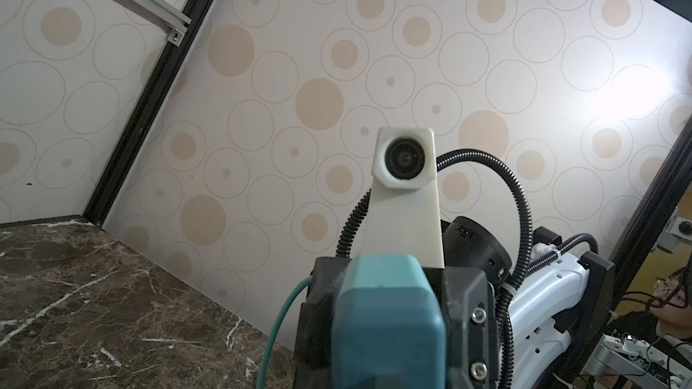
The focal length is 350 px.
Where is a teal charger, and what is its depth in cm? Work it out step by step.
Pixel: (388, 329)
Edges: (332, 368), (445, 368)
Size in pixels = 445 - 332 = 113 px
Real size ≈ 2.6 cm
Distance from the camera = focal length × real size / size in pixels = 350 × 2.6 / 113 = 8.1 cm
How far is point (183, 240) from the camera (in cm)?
78.3
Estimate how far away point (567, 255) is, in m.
0.415
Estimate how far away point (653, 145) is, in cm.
72.5
